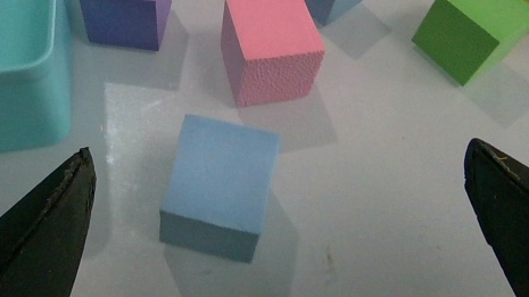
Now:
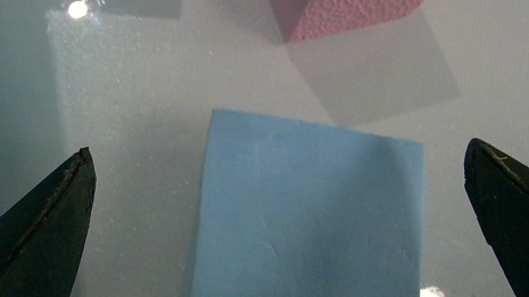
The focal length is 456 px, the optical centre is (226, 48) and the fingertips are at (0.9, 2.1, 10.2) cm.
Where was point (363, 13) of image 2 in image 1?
[277, 89]
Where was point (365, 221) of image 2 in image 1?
[248, 162]
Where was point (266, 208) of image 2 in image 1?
[204, 154]
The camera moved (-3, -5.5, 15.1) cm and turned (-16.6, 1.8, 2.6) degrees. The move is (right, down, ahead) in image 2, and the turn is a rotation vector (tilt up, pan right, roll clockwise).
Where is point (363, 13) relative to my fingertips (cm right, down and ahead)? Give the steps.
In image 1: (277, 89)
Lens distortion: small
Corrected for the turn = (277, 89) rotated by (16.6, -1.8, -2.6) degrees = (262, -46)
Disparity in x = 262 - 363 = -101 px
Pixels from centre = 262 - 226 = 36 px
Depth = (focal length * move right - pixels from centre * move ahead) / disparity = (456 * (-3) - 36 * 15.1) / (-101) = (-1368 - 543.6) / (-101) = -1911.6 / (-101) = 18.9 cm
Right of the camera = (x - centre x) * depth / focal length = (363 - 226) * 18.9 / 456 = 5.7 cm
Down from the camera = (y - centre y) * depth / focal length = (13 - 48) * 18.9 / 456 = -1.5 cm
From the fingertips = (right, down, depth) - fingertips = (5.7, -1.5, 18.9) - (0.9, 2.1, 10.2) = (4.8, -3.6, 8.7) cm
Would the fingertips close on that exact spot? no
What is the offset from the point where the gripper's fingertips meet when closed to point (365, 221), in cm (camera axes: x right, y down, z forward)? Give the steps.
In image 1: (248, 162)
Lens distortion: small
Corrected for the turn = (248, 162) rotated by (16.6, -1.8, -2.6) degrees = (235, 27)
Disparity in y = 27 - 221 = -194 px
Pixels from centre = 27 - 48 = -21 px
Depth = (focal length * move down - pixels from centre * move ahead) / disparity = (456 * (-5.5) - (-21) * 15.1) / (-194) = (-2508 - (-317.1)) / (-194) = -2190.9 / (-194) = 11.3 cm
Right of the camera = (x - centre x) * depth / focal length = (365 - 226) * 11.3 / 456 = 3.4 cm
Down from the camera = (y - centre y) * depth / focal length = (221 - 48) * 11.3 / 456 = 4.3 cm
From the fingertips = (right, down, depth) - fingertips = (3.4, 4.3, 11.3) - (0.9, 2.1, 10.2) = (2.5, 2.2, 1.1) cm
Would the fingertips close on that exact spot? no
